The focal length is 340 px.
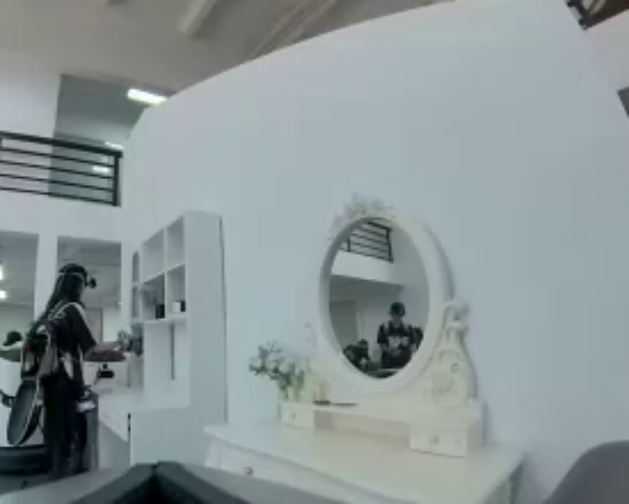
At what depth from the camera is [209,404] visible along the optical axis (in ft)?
5.735

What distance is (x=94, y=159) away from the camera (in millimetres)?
3729

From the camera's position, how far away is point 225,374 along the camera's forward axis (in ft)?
6.067

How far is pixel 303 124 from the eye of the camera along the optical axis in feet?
5.530

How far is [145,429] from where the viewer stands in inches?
56.83

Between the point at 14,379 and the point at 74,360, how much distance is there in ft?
2.802

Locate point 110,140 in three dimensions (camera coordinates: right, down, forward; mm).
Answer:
(-2672, -1654, 4165)

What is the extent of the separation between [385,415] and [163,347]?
1740 mm

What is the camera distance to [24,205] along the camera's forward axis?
285.7 cm

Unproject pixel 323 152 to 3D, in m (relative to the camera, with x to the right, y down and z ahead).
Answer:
(0.052, -0.430, 1.575)

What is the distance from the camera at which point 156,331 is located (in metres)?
2.256

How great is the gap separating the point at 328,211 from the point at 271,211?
1.179 ft

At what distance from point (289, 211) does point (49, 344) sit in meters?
1.580

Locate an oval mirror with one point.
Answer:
(373, 298)

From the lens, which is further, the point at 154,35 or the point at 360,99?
the point at 154,35

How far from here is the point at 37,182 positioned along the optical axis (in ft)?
9.960

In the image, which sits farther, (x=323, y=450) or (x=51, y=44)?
(x=51, y=44)

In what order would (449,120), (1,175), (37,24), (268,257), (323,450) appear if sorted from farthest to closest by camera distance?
1. (37,24)
2. (1,175)
3. (268,257)
4. (449,120)
5. (323,450)
